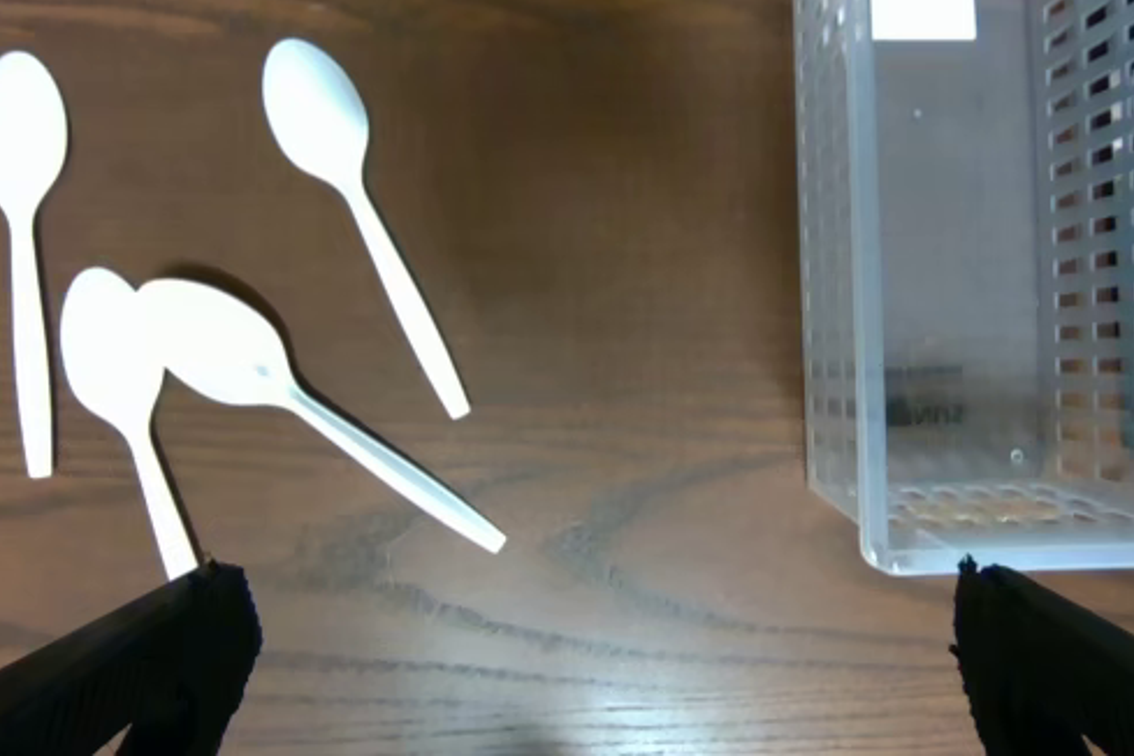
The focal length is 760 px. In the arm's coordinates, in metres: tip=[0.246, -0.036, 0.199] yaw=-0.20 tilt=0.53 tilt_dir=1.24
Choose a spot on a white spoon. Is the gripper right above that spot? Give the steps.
White spoon: pixel (17, 117)
Going straight down, the gripper lands at: (554, 456)
Offset right in the image ≈ -0.215 m
Offset up in the image ≈ 0.131 m
Image right, in the arm's axes = (cos(yaw), sin(yaw)) = (cos(-0.20), sin(-0.20)) = (0.980, -0.199)
Image up, in the arm's axes = (-sin(yaw), cos(yaw)) = (0.199, 0.980)
Move = offset right × image right + offset up × image up = -0.215 × (0.980, -0.199) + 0.131 × (0.199, 0.980) = (-0.185, 0.171) m
New position = tip + move = (0.246, -0.036) + (-0.185, 0.171) = (0.061, 0.135) m
Distance to move = √((-0.185)² + 0.171²) = 0.252 m
Lined up (within 0.02 m)? 0.252 ≥ 0.02, so no
